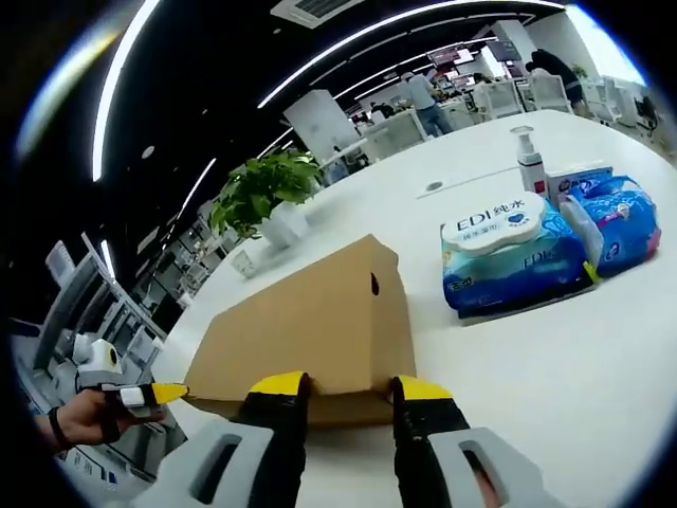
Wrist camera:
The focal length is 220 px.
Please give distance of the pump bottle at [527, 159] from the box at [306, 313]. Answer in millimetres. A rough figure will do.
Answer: about 274 millimetres
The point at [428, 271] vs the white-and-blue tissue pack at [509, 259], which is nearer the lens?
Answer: the white-and-blue tissue pack at [509, 259]
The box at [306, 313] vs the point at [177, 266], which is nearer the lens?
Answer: the box at [306, 313]
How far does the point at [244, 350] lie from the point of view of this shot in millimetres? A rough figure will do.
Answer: about 174 millimetres
